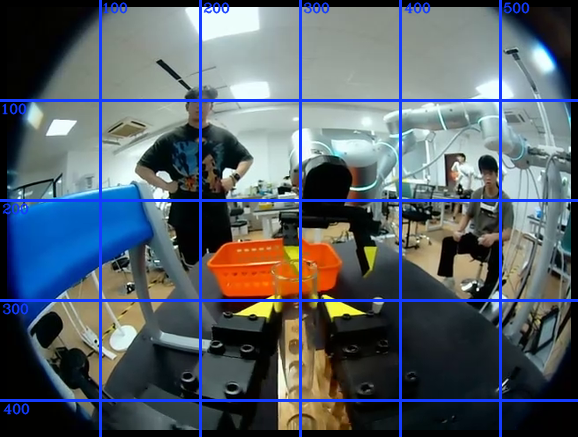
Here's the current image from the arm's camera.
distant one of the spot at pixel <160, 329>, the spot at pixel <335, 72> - The spot at pixel <335, 72>.
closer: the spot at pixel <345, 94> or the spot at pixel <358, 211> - The spot at pixel <358, 211>.
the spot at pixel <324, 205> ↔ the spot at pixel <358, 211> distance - 5 centimeters.
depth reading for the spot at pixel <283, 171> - 491 centimeters.
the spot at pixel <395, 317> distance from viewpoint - 29 centimeters.
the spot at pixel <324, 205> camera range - 28 centimeters.
